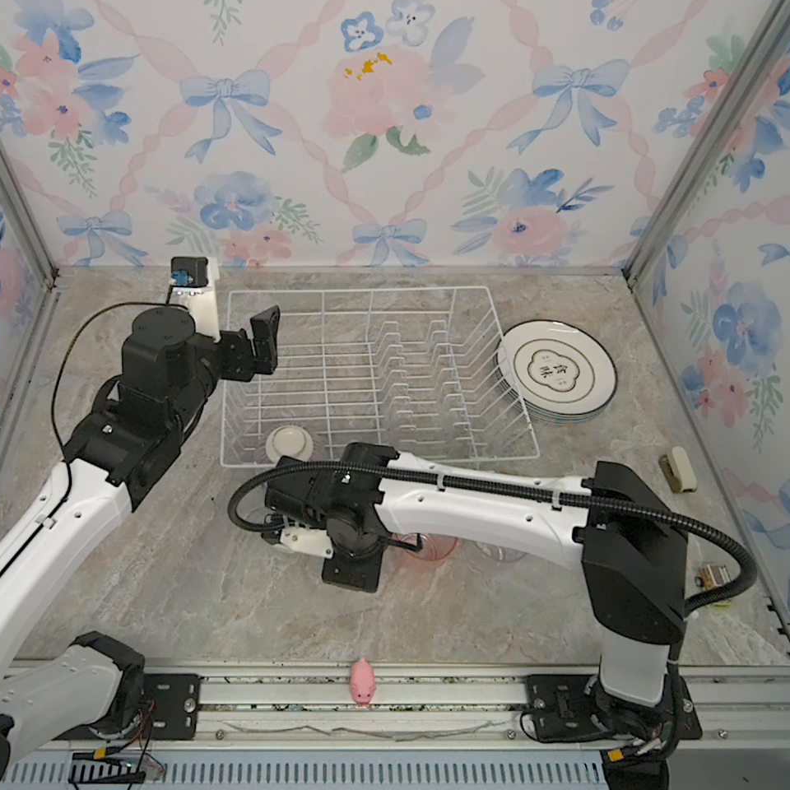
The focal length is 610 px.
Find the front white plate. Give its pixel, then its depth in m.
(556, 367), 1.048 m
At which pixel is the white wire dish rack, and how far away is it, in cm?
(416, 374), 108.1 cm
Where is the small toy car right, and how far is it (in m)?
(711, 578), 0.827 m
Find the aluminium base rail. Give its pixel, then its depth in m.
(764, 712), 0.772 m
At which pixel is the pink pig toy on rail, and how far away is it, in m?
(363, 679), 0.767 m
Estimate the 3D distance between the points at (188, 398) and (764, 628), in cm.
82.8
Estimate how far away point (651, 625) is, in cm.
47.1
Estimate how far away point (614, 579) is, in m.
0.444
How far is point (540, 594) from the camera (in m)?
0.847
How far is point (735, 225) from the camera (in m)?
0.994
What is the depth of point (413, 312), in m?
1.172
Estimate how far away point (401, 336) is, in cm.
112.5
